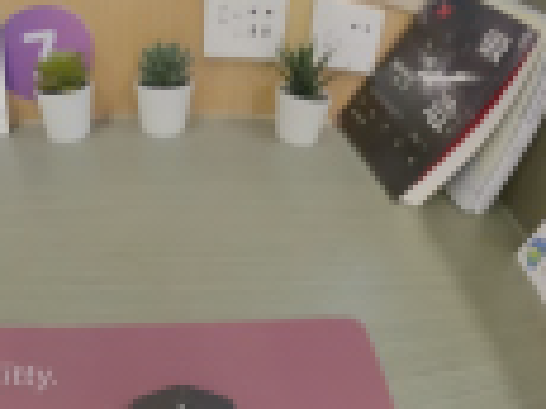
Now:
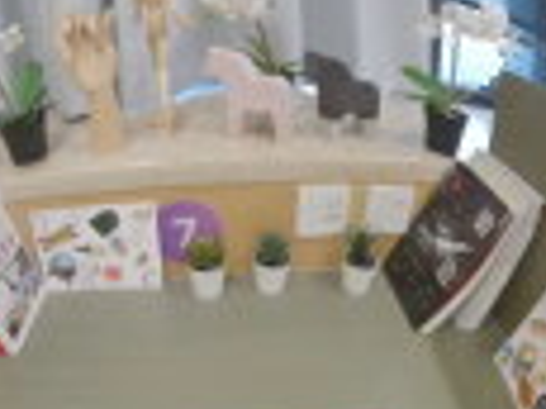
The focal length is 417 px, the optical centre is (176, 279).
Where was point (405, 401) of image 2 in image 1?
[390, 303]
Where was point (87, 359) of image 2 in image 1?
out of view
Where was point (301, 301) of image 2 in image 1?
[210, 148]
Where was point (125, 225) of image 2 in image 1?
out of view
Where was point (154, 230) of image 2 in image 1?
out of view
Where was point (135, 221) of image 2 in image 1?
out of view
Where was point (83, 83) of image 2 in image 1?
out of view
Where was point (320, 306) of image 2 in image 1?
[240, 155]
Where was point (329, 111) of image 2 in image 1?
out of view
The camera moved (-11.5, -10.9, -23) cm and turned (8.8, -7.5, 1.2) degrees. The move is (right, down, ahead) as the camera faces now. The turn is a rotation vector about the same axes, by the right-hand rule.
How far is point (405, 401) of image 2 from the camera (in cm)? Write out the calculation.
Match in image 1: (390, 303)
Lens distortion: too large to triangulate
Depth ≈ 47.7 cm
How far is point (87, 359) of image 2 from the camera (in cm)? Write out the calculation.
Match in image 1: out of view, so can't triangulate
Depth ≈ 59.7 cm
